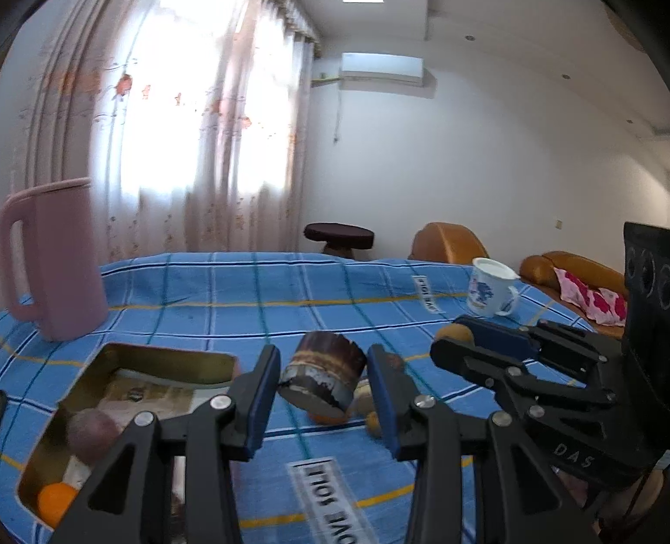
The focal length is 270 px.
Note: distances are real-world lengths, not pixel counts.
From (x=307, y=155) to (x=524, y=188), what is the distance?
89.23 inches

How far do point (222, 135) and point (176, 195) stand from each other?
1.474 feet

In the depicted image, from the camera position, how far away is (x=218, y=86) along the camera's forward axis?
3.446 ft

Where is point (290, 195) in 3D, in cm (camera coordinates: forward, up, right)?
(231.1, 69.8, -40.1)

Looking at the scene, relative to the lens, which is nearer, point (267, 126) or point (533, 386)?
point (533, 386)

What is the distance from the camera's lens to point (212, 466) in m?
0.047

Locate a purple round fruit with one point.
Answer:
(92, 430)

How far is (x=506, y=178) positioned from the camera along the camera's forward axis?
213.1 cm

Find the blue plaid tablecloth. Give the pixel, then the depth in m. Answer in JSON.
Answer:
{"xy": [227, 291], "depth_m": 0.395}

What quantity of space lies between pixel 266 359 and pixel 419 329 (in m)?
0.336

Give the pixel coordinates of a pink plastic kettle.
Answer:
(53, 257)

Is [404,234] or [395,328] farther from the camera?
[404,234]

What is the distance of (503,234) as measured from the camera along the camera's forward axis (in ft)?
7.519

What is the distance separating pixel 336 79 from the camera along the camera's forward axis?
7.247 ft

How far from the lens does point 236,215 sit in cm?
163.5

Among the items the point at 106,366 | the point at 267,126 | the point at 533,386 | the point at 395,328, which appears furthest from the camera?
the point at 267,126

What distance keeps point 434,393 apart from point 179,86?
1.441 metres

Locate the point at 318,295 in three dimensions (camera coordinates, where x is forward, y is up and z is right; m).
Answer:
(0.435, -0.039, -0.027)

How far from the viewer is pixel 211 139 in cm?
115.4

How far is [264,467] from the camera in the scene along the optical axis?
0.153 m
